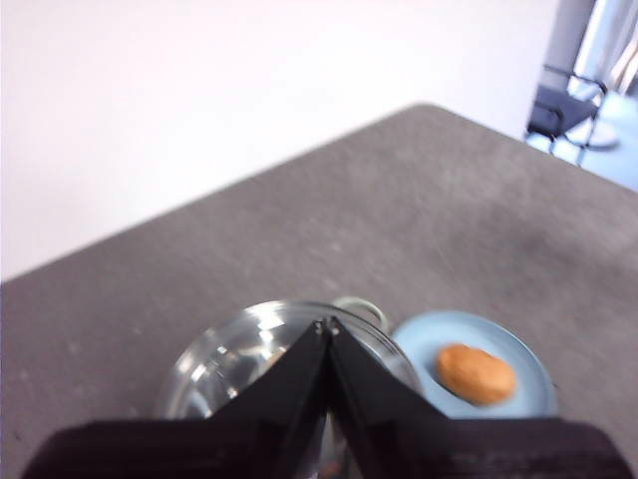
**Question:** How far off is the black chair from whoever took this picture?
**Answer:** 2015 millimeters

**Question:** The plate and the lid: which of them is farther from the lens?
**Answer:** The plate

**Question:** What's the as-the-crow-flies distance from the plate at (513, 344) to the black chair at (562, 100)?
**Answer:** 1791 millimeters

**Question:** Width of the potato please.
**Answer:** 60 millimeters

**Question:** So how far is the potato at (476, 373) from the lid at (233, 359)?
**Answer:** 278 millimeters

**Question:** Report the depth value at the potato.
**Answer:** 528 millimeters

